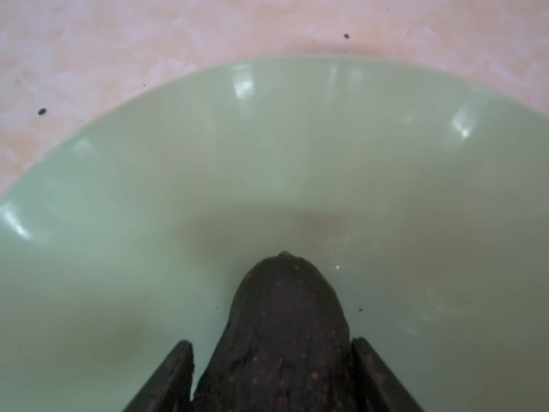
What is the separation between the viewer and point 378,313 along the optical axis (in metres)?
0.118

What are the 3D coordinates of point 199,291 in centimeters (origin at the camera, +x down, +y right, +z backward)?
(3.4, -3.2, -11.7)

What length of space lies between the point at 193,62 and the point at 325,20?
78 mm

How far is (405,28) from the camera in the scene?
5.87 inches

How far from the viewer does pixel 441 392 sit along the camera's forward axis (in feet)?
0.369

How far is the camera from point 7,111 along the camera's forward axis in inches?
5.80

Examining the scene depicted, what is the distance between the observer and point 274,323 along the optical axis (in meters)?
0.079

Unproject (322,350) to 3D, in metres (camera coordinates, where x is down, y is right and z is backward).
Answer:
(0.038, 0.013, -0.077)

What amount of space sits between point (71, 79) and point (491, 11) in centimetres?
23.7

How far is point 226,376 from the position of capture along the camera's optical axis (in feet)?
0.239

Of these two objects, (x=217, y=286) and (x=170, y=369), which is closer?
(x=170, y=369)

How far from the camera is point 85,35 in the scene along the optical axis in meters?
0.154

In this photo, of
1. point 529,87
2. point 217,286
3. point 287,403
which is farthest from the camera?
point 529,87

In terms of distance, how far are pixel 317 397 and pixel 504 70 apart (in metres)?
0.173

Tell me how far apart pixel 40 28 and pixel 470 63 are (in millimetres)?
245

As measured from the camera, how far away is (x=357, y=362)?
0.280ft

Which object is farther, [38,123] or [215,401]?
[38,123]

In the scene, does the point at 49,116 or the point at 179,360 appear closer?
the point at 179,360

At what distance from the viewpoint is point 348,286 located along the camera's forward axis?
4.70 inches

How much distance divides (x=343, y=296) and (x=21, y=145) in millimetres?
182

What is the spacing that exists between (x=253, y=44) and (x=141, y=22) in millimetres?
68

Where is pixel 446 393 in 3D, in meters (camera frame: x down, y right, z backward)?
(0.070, 0.069, -0.112)

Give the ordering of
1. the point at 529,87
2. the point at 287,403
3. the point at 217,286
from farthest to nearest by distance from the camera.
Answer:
the point at 529,87 → the point at 217,286 → the point at 287,403
